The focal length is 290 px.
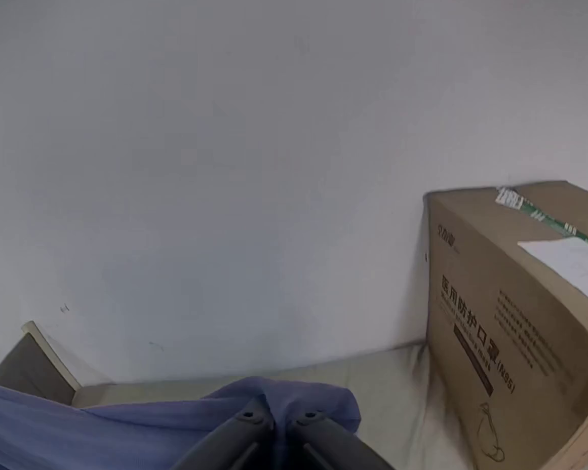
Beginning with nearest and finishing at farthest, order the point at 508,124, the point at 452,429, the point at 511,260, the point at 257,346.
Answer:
the point at 511,260 → the point at 452,429 → the point at 508,124 → the point at 257,346

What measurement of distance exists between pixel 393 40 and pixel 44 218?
109.6 centimetres

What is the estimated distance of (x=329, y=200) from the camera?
714 millimetres

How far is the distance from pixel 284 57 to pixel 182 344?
896 mm

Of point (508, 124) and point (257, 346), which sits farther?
point (257, 346)

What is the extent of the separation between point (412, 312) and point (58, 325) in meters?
1.310

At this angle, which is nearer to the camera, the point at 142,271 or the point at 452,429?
the point at 452,429

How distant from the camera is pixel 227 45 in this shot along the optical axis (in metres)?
0.569

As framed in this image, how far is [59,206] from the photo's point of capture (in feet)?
2.242

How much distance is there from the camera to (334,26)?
557mm

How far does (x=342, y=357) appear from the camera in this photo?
2.921 feet

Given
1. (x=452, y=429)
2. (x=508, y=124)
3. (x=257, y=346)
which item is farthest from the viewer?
(x=257, y=346)

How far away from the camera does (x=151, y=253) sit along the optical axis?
2.469ft

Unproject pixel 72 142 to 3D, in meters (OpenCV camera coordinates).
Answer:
(-0.598, -0.283, 0.621)

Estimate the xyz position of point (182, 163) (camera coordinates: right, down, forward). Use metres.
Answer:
(-0.272, -0.182, 0.669)

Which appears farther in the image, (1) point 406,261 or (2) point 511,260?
(1) point 406,261

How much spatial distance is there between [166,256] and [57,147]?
46.9 cm

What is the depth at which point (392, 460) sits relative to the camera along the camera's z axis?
514mm

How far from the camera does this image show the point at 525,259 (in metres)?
0.363

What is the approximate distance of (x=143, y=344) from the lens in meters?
0.870

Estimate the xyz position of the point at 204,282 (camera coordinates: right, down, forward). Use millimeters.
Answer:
(-255, 133, 789)

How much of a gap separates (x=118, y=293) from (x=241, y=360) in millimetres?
469

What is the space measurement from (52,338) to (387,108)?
1.434 m
